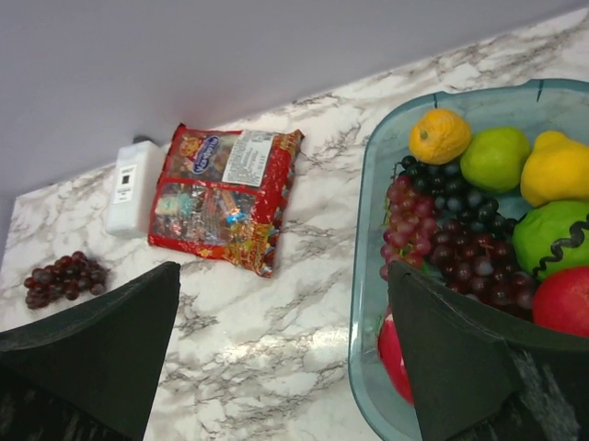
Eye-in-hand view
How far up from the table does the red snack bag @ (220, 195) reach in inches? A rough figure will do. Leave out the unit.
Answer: 2
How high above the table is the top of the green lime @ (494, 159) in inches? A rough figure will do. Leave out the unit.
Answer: 3
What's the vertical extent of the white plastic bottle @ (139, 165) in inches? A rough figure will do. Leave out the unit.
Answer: 2
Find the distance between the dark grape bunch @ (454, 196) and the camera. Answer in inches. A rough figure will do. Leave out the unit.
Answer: 15
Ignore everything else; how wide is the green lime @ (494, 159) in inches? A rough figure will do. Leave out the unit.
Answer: 2
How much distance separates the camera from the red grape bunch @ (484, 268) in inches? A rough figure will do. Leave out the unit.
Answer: 14
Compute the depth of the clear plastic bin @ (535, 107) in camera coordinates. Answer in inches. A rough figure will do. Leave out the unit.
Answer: 15
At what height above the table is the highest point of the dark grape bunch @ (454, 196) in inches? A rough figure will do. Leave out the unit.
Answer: 2
